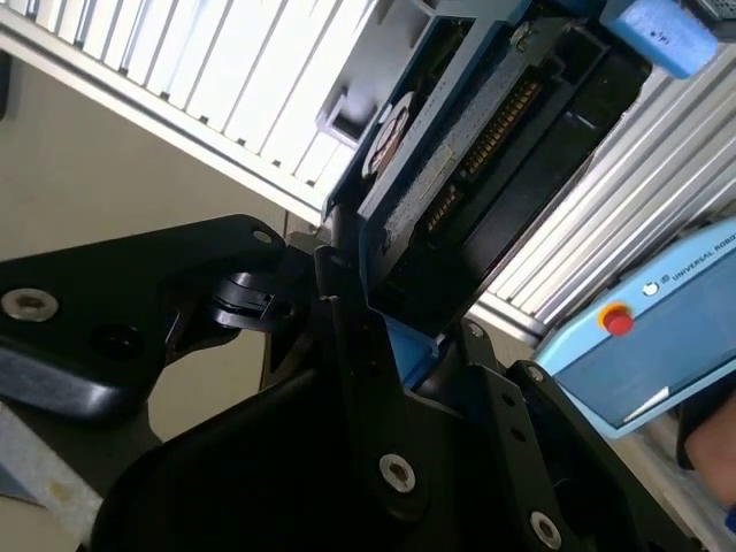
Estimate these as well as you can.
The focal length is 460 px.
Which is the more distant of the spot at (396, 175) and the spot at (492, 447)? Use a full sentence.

Between the spot at (396, 175) and the spot at (492, 447), the object deeper in the scene is the spot at (396, 175).

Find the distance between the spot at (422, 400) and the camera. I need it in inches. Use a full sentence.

The image puts the spot at (422, 400) at a depth of 3.7 inches.

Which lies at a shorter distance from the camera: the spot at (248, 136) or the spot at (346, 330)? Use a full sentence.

Of the spot at (248, 136) and the spot at (346, 330), the lower depth value goes to the spot at (346, 330).

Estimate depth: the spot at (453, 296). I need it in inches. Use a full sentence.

The range from the camera to the spot at (453, 296) is 4.9 inches.

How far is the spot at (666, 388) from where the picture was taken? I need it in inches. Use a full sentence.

The spot at (666, 388) appears at a camera distance of 22.9 inches.

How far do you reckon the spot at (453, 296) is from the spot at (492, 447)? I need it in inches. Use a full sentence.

The segment joining the spot at (453, 296) and the spot at (492, 447) has a length of 1.9 inches.

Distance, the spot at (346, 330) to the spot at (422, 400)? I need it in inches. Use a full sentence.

Going straight from the spot at (346, 330) to the spot at (422, 400) covers 0.9 inches.

